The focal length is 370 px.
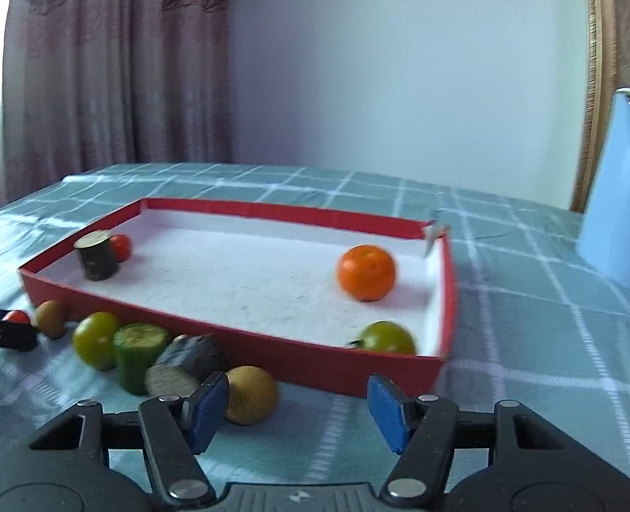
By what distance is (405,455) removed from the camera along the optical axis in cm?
6.5

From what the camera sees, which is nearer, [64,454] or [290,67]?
[64,454]

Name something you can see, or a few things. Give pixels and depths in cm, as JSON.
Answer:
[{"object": "tan fruit", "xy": [250, 395], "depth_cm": 16.1}, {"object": "green tomato", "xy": [387, 339], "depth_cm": 18.6}, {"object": "dark cylinder", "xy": [96, 256], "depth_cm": 27.5}, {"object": "red tomato", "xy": [121, 247], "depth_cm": 31.3}]

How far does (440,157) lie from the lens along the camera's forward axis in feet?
3.534

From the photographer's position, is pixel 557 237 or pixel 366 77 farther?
pixel 366 77

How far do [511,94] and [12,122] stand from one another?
1358 millimetres

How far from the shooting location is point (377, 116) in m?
1.129

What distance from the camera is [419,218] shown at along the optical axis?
0.449m

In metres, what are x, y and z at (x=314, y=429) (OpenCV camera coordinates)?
(0.000, 0.084, 0.166)

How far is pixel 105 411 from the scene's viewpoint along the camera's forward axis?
0.544ft

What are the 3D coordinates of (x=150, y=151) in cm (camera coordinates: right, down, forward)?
(-52.6, -35.0, 109.5)

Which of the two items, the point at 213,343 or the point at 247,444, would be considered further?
the point at 213,343

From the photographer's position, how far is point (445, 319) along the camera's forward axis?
0.690 feet

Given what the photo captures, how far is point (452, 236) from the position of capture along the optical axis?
0.406 m

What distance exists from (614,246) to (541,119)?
0.714 metres

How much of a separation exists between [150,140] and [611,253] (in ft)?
3.955

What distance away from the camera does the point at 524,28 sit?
788 millimetres

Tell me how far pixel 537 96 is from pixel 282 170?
0.775 m
